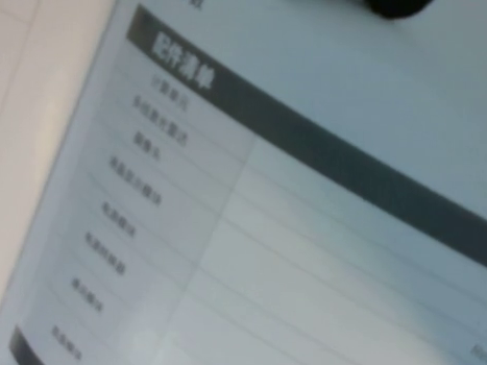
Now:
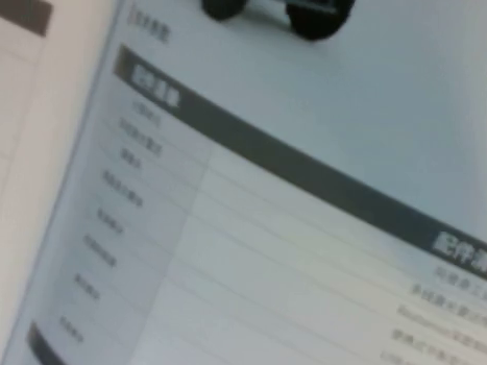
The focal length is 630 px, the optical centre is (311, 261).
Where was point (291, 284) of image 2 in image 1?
[340, 310]
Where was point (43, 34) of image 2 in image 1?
out of view
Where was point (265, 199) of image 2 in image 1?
[315, 206]
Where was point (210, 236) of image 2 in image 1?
[243, 246]
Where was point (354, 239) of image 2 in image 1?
[424, 261]
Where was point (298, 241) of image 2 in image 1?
[353, 260]
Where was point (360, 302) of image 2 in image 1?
[425, 339]
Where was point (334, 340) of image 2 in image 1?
out of view
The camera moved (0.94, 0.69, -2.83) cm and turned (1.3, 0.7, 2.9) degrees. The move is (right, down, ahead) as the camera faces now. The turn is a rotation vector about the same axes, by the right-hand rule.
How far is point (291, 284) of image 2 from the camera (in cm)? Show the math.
Match in image 1: (340, 310)
Lens distortion: small
Without the rotation = (340, 310) rotated by (-1.3, -0.7, -2.9) degrees = (335, 323)
Parallax in x = 335 - 291 = 44 px
Pixels from centre = 335 - 311 = 24 px
Depth = (focal length · move right - pixels from centre · move ahead) / parallax = (630 · 0.94 - 24 · (-2.83)) / 44 = (592.2 - (-67.92)) / 44 = 660.12 / 44 = 15.0 cm
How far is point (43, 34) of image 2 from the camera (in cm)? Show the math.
Match in image 1: out of view, so can't triangulate
Depth by eye ≈ 16.9 cm
